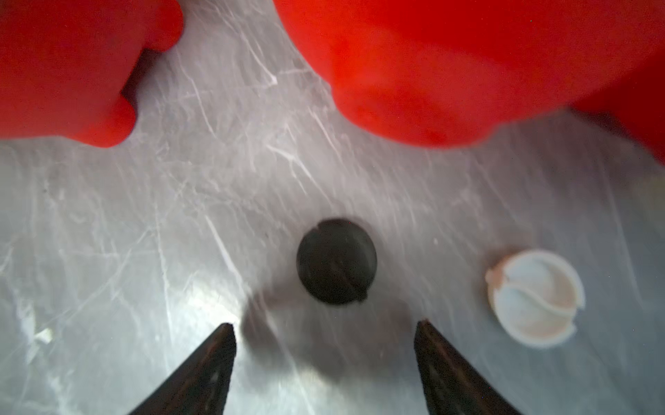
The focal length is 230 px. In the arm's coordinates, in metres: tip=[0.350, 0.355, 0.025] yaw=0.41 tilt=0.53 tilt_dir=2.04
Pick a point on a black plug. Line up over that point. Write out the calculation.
Black plug: at (336, 261)
Going straight down, the gripper lands at: (327, 326)
Error right in the image ≈ 0.003 m
Error up in the image ≈ 0.028 m
Image right, in the arm's axes = (cos(yaw), sin(yaw)) = (cos(0.41), sin(0.41)) = (0.917, 0.399)
Image up, in the arm's axes = (-sin(yaw), cos(yaw)) = (-0.399, 0.917)
Move = error right · image right + error up · image up = 0.003 · (0.917, 0.399) + 0.028 · (-0.399, 0.917) = (-0.008, 0.027) m
Target = tip + move = (0.350, 0.355) + (-0.008, 0.027) = (0.342, 0.382) m
Distance to move = √((-0.008)² + 0.027²) = 0.028 m
Lined up before moving (within 0.02 m)? 0.028 ≥ 0.02, so no
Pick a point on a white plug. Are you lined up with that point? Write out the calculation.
White plug: at (535, 298)
Going straight down, the gripper lands at: (327, 326)
Error right in the image ≈ 0.086 m
Error up in the image ≈ 0.015 m
Image right, in the arm's axes = (cos(yaw), sin(yaw)) = (cos(0.41), sin(0.41)) = (0.917, 0.399)
Image up, in the arm's axes = (-sin(yaw), cos(yaw)) = (-0.399, 0.917)
Move = error right · image right + error up · image up = 0.086 · (0.917, 0.399) + 0.015 · (-0.399, 0.917) = (0.073, 0.048) m
Target = tip + move = (0.350, 0.355) + (0.073, 0.048) = (0.423, 0.403) m
Distance to move = √(0.073² + 0.048²) = 0.087 m
Lined up (within 0.02 m)? 0.087 ≥ 0.02, so no
